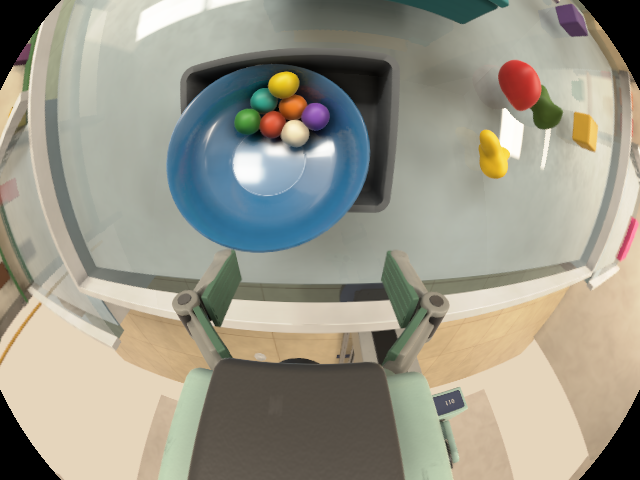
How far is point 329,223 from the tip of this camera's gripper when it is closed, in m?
0.04

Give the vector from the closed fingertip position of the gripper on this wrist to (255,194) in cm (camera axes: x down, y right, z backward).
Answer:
(-6.2, -5.9, -6.8)

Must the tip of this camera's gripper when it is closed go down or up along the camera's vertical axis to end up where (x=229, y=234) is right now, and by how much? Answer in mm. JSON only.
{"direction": "up", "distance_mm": 21}

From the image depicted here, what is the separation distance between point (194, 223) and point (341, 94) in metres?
0.17

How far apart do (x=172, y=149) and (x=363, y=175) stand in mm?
171

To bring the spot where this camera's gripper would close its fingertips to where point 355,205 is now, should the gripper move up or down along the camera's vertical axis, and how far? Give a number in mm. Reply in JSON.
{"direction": "up", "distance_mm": 51}

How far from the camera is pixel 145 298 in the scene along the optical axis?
32.5 cm

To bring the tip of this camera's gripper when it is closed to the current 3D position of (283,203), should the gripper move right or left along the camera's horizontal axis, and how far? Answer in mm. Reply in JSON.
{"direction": "left", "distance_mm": 30}

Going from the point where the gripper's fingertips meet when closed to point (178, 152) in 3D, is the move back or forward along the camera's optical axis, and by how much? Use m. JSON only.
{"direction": "forward", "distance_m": 0.018}

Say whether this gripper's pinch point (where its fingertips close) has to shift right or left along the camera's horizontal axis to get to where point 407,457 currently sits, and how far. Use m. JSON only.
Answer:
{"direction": "right", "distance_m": 0.026}

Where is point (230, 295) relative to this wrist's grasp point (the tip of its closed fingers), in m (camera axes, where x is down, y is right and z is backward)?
(0.017, -0.048, 0.017)

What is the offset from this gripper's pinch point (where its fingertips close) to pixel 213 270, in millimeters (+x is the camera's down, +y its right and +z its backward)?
(0, -53, 28)

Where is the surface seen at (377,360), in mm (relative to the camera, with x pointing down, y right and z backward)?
(541, 258, -827)

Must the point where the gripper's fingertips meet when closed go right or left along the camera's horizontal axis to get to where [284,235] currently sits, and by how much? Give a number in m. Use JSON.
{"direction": "left", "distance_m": 0.024}

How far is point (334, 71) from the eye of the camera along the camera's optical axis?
177 mm

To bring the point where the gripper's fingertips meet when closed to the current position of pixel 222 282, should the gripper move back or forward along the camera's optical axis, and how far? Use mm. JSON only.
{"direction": "back", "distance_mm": 28}

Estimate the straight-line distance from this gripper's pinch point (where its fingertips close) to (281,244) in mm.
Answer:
39

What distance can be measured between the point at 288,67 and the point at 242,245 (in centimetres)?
17.2

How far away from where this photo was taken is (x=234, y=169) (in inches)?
7.83

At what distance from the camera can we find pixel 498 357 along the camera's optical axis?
95.02 inches
